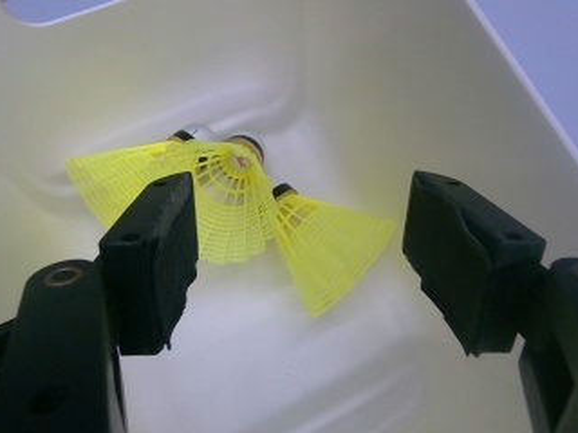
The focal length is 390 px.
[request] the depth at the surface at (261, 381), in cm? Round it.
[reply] Looks like 22 centimeters.
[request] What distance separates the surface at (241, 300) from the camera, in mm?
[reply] Depth: 228 millimeters.
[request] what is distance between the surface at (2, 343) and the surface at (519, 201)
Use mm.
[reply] About 144 millimeters, straight-line.
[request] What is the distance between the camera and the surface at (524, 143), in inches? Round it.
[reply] Roughly 5 inches.
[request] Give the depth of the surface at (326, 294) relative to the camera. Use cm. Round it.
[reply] Its depth is about 22 centimeters.
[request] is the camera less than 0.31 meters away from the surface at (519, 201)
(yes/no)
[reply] yes
